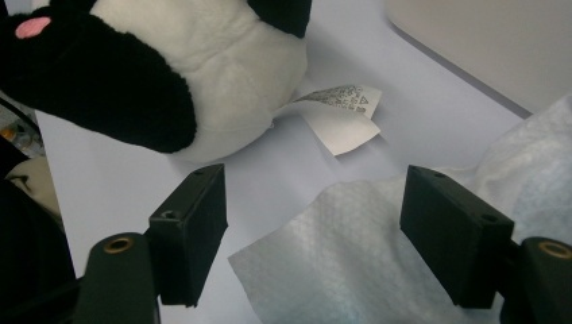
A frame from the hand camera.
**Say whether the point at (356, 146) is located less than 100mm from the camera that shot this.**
no

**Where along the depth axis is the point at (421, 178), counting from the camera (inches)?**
Estimated at 3.5in.

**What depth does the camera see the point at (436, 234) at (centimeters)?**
Approximately 8.1cm.

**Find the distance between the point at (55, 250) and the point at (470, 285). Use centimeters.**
That's roughly 37.0cm.

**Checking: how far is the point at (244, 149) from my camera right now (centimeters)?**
Roughly 21.6cm from the viewpoint.

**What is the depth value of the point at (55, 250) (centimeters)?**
Close to 30.1cm.

